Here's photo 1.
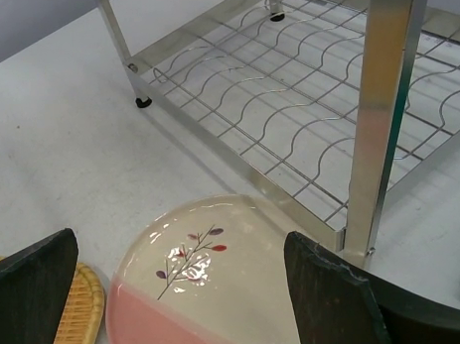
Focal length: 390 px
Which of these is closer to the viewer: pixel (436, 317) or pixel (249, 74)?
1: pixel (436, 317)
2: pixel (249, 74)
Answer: 1
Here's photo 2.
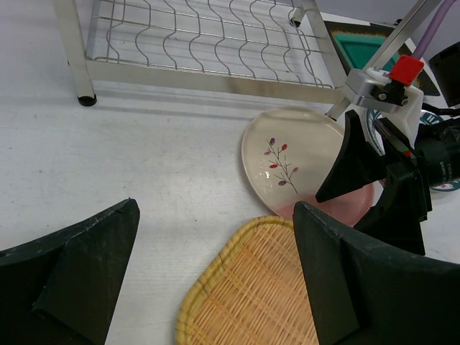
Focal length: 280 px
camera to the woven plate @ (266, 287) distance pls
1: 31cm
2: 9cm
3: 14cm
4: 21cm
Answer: 1
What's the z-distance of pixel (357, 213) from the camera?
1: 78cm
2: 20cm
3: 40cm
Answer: 3
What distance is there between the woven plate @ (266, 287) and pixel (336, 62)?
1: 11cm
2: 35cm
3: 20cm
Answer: 2
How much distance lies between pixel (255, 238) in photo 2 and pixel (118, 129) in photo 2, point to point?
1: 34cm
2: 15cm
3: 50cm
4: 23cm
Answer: 4
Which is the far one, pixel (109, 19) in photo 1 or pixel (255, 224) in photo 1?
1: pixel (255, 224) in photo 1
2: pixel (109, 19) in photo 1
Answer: 2
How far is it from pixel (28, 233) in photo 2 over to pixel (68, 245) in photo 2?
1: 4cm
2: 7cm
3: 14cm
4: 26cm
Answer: 4
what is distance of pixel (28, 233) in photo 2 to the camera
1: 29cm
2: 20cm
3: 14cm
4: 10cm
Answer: 1
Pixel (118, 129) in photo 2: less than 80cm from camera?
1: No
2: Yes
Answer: 2
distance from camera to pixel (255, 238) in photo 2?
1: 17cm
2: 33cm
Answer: 2
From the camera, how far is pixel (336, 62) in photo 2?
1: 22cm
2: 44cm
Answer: 2
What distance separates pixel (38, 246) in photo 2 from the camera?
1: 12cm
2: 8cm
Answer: 2
